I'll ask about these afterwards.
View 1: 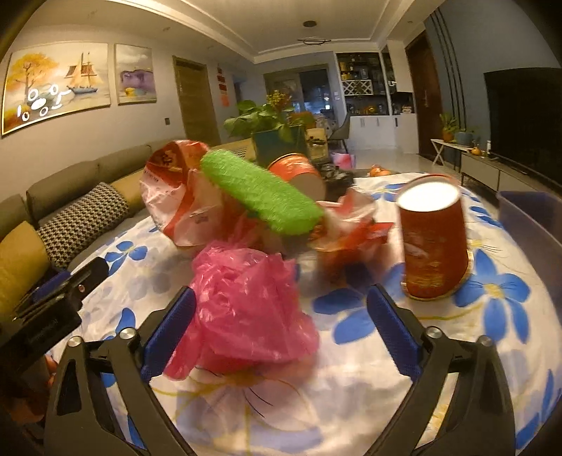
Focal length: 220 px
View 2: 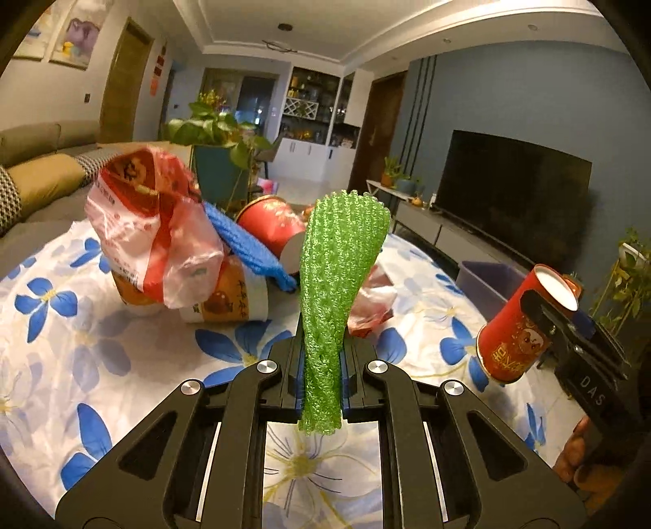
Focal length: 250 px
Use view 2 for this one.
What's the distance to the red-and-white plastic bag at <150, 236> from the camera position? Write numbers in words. fifteen centimetres
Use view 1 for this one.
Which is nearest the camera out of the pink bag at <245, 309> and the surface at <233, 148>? the pink bag at <245, 309>
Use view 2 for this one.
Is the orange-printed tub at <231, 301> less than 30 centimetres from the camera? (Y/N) Y
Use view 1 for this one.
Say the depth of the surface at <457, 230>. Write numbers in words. eleven centimetres
